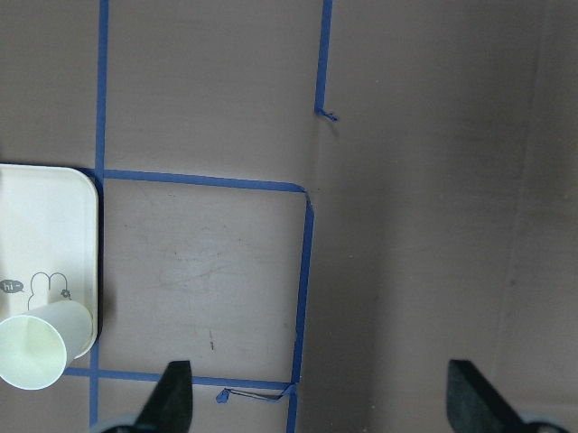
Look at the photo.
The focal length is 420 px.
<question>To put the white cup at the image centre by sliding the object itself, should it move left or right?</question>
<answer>right</answer>
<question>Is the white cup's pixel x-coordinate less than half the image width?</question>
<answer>yes</answer>
